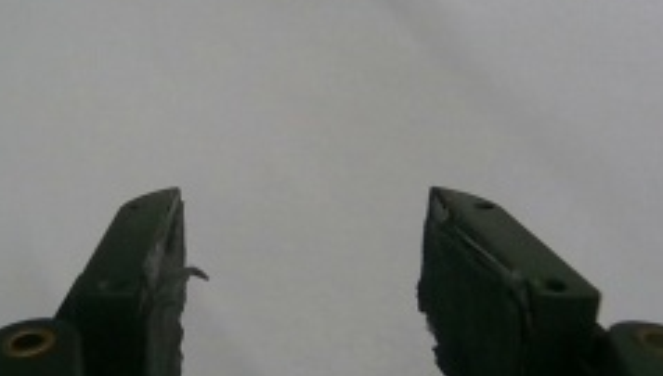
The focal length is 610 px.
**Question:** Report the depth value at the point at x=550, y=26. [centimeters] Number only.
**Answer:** 26.2

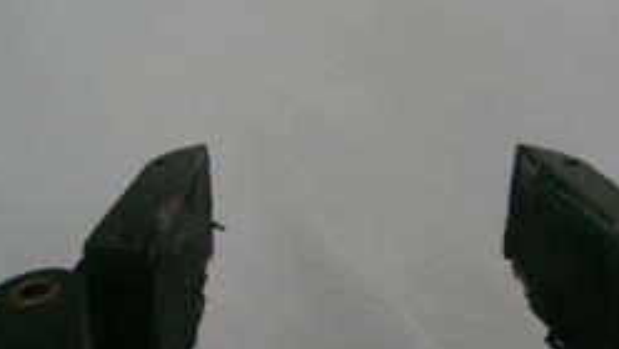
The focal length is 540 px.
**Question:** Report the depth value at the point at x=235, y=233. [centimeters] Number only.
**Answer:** 18.2

